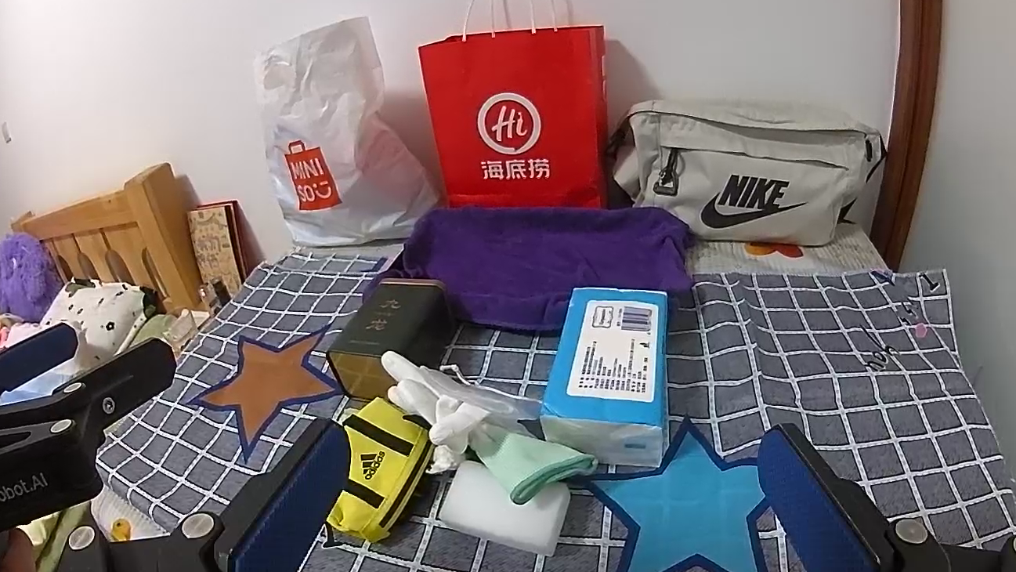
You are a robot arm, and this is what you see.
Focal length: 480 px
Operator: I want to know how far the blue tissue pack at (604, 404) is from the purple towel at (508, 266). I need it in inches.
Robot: 11.5 inches
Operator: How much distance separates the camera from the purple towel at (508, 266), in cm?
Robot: 59.1 centimeters
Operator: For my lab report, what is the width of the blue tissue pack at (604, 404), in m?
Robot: 0.088 meters
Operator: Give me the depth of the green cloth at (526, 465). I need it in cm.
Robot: 30.1 centimeters
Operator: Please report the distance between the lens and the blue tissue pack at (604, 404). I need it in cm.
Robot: 33.7 centimeters
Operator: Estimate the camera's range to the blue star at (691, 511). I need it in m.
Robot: 0.309 meters
